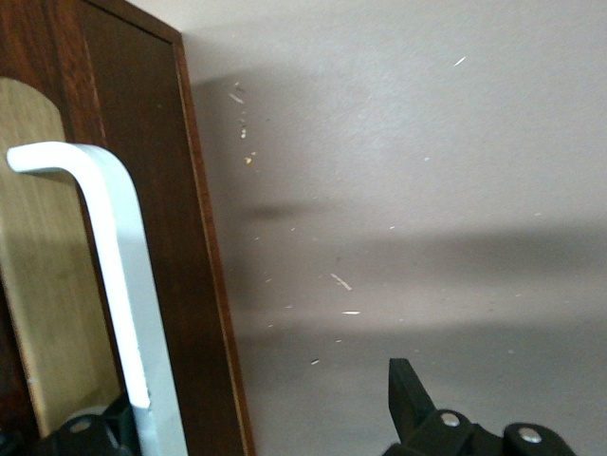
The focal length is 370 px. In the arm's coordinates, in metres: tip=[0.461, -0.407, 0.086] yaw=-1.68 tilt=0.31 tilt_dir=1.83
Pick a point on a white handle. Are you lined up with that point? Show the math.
White handle: pixel (123, 285)
Spot straight below the gripper: (330, 296)
Offset right in the picture ~ -0.031 m
Offset up in the picture ~ 0.057 m
Picture right, in the arm's axes = (cos(yaw), sin(yaw)) = (cos(-1.68), sin(-1.68)) = (-0.109, -0.994)
Picture up, in the arm's axes = (-sin(yaw), cos(yaw)) = (0.994, -0.109)
Move = offset right * picture right + offset up * picture up = -0.031 * (-0.109, -0.994) + 0.057 * (0.994, -0.109) = (0.060, 0.025) m
Target = tip + move = (0.461, -0.407) + (0.060, 0.025) = (0.521, -0.382) m
Length of the move = sqrt(0.060**2 + 0.025**2) = 0.065 m
Lined up (within 0.02 m)? 0.065 >= 0.02, so no
